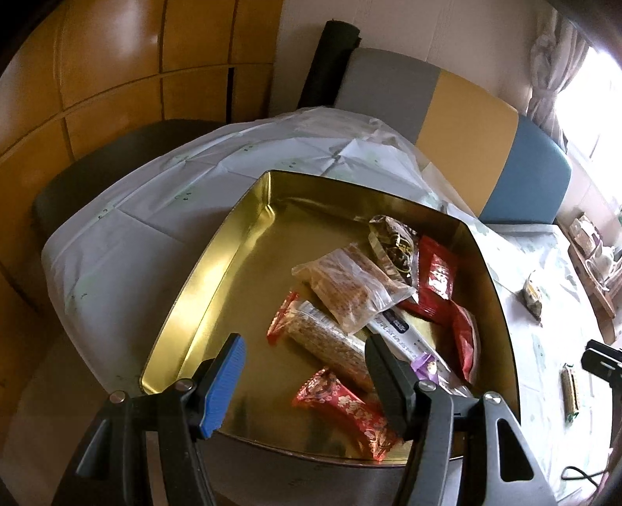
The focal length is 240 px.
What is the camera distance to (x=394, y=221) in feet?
0.873

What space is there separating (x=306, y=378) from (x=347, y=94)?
1.027 meters

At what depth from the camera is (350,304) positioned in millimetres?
182

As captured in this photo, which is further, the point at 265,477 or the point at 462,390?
the point at 462,390

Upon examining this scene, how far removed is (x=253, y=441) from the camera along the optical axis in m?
0.123

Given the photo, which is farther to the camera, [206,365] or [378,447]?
[378,447]

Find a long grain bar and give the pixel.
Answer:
(330, 344)

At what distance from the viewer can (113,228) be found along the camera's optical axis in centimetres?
24.3

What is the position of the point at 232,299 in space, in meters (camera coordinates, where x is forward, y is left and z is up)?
(0.202, 0.070, -0.041)

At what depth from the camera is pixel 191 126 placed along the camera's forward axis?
58.3 cm

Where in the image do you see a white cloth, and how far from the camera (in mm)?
[153, 210], 277 mm

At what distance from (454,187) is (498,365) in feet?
2.831

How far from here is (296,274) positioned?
21.6cm

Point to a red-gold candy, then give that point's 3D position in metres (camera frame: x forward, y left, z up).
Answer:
[349,411], at (0.132, -0.026, -0.102)

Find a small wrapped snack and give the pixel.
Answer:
(534, 297)

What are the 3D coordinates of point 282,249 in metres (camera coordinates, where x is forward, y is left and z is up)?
(0.255, 0.030, 0.004)

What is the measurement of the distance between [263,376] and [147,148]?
611 millimetres

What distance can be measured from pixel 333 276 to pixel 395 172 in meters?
0.420

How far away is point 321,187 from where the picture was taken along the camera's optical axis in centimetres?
29.2

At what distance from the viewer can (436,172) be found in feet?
2.607

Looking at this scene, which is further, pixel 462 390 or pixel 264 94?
pixel 264 94

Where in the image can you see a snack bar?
(571, 393)

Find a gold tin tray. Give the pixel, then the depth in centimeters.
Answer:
[216,273], 19.9 centimeters
